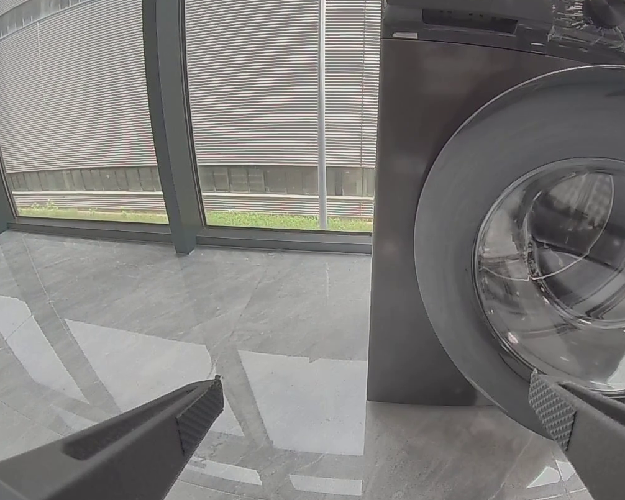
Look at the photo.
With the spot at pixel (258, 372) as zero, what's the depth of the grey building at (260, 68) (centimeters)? 27.5
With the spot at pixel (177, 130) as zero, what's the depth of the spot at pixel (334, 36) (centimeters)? -20.3
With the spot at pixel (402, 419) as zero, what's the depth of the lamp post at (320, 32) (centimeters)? 32.1
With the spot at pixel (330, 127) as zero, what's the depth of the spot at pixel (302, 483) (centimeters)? -59.0
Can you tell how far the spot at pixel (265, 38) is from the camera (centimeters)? 103.3
